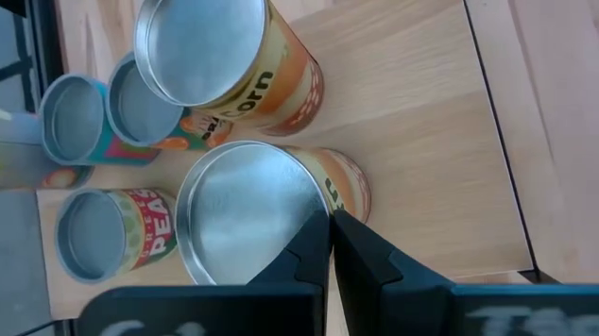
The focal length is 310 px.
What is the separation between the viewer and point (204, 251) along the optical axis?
11.6 cm

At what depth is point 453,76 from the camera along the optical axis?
0.628 feet

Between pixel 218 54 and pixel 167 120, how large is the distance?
78mm

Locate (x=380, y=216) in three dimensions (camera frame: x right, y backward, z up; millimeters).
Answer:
(53, -201, -32)

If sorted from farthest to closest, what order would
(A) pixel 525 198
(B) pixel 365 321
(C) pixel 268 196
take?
(A) pixel 525 198 > (C) pixel 268 196 > (B) pixel 365 321

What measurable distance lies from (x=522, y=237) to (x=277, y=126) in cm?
16.0

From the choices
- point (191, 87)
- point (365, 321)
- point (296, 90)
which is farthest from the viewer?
point (296, 90)

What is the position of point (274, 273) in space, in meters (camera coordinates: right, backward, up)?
(-0.005, -0.063, -0.022)

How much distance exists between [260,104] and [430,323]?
0.129 meters

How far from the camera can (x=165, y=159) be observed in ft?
0.838

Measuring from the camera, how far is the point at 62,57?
1.167 feet

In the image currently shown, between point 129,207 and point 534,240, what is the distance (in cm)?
28.1

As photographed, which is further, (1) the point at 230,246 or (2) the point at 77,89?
(2) the point at 77,89

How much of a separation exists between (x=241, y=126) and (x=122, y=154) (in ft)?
0.293

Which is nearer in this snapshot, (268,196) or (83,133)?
(268,196)

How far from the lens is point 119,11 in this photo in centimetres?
33.3

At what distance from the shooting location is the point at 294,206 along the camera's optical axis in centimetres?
10.7

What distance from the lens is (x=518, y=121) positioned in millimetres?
217

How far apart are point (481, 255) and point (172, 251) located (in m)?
0.221

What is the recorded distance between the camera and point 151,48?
0.139 meters

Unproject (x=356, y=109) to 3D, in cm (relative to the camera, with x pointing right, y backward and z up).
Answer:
(3.9, -21.0, 4.0)

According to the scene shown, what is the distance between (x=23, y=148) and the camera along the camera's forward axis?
22.3 centimetres

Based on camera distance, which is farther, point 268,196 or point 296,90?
point 296,90
